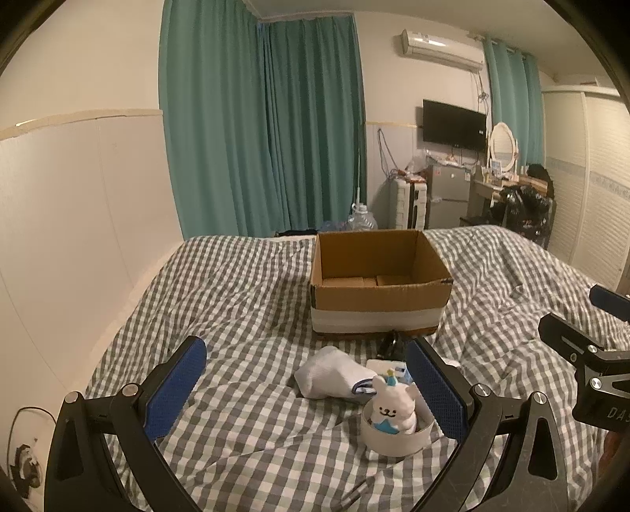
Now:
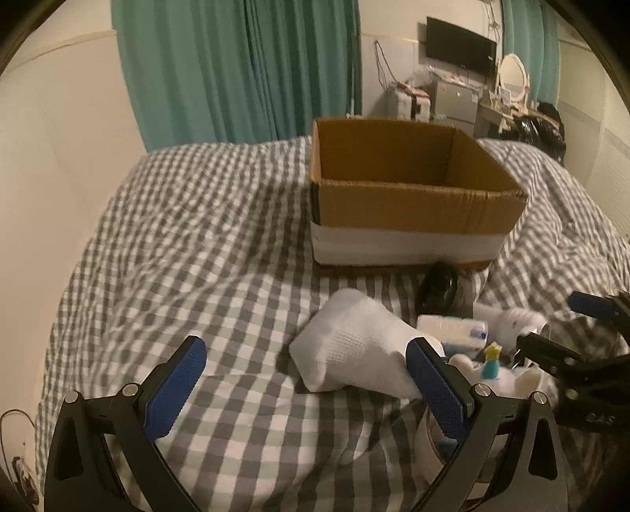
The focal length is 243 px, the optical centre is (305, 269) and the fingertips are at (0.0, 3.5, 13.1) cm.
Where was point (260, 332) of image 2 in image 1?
[279, 366]
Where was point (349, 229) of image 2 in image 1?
[332, 311]
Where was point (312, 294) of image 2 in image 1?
[310, 350]
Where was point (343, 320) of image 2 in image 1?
[322, 359]
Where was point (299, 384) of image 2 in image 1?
[299, 393]
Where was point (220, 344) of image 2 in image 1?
[259, 369]
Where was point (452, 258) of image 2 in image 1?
[402, 327]
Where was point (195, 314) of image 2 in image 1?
[243, 354]
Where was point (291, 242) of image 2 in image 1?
[299, 319]
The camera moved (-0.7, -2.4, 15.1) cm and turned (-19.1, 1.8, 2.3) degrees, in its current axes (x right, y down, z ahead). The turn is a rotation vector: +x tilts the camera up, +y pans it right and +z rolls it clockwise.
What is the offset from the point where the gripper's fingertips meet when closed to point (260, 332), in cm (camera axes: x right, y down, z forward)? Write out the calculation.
In image 1: (279, 366)
Lens distortion: too large to triangulate
Estimated depth ≈ 17.5 cm
Right of the camera ≈ -3.4 cm
Down from the camera ≈ 4.6 cm
From the fingertips = (right, down, depth) - fingertips = (-3.4, 4.6, 17.5) - (0.0, 3.5, 13.1) = (-3.4, 1.1, 4.4) cm
Between the fingers? no
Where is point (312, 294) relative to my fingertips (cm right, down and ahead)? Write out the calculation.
In image 1: (310, 350)
Lens distortion: too large to triangulate
Estimated depth ≈ 23.0 cm
Right of the camera = (x - centre x) · depth / focal length = (312 - 305) · 23.0 / 243 = 0.7 cm
Down from the camera = (y - centre y) · depth / focal length = (294 - 269) · 23.0 / 243 = 2.4 cm
From the fingertips = (right, down, depth) - fingertips = (0.7, 2.4, 23.0) - (0.0, 3.5, 13.1) = (0.7, -1.1, 9.9) cm
Between the fingers? no
